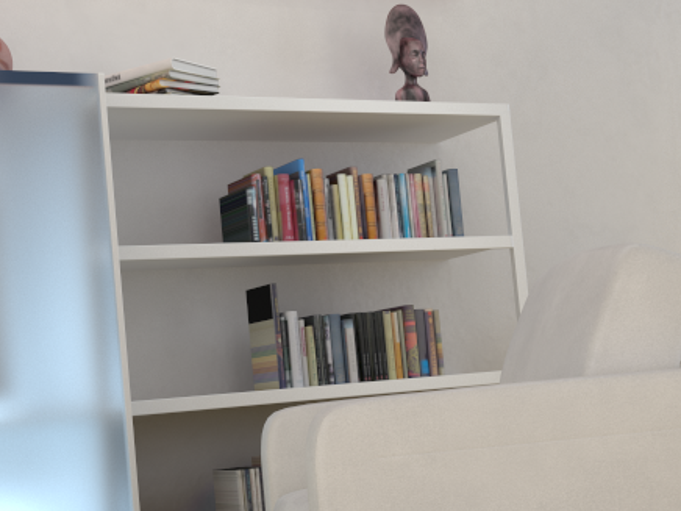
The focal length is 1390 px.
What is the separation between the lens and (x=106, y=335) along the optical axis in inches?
150

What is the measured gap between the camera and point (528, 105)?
554 cm

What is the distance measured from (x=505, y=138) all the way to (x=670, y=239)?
4.17 feet

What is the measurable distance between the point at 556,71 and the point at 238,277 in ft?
5.52

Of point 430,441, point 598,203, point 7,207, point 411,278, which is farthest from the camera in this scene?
point 598,203

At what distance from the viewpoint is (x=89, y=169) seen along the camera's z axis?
3.87m

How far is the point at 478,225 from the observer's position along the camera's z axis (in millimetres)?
5336

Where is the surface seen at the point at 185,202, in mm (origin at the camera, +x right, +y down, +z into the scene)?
(-533, -181, 4744)

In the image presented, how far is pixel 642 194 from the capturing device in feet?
18.9

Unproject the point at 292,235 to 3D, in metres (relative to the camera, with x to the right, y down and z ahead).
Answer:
(-0.15, -0.06, 4.48)

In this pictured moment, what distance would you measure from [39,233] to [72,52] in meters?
1.05

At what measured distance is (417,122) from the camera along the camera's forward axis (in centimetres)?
486

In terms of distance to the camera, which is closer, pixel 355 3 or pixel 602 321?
pixel 602 321

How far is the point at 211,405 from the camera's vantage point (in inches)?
165

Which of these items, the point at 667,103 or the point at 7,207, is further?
the point at 667,103

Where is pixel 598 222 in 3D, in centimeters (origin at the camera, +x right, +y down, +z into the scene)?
(104, -13, 563)

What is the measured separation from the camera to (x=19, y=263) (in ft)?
12.2

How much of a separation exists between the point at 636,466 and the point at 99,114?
1.95 meters

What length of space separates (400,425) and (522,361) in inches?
27.7

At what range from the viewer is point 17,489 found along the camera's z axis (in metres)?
3.64

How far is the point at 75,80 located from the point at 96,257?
50 centimetres

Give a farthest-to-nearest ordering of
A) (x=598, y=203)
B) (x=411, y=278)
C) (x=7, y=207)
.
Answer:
(x=598, y=203), (x=411, y=278), (x=7, y=207)

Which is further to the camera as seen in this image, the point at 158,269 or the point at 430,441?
the point at 158,269
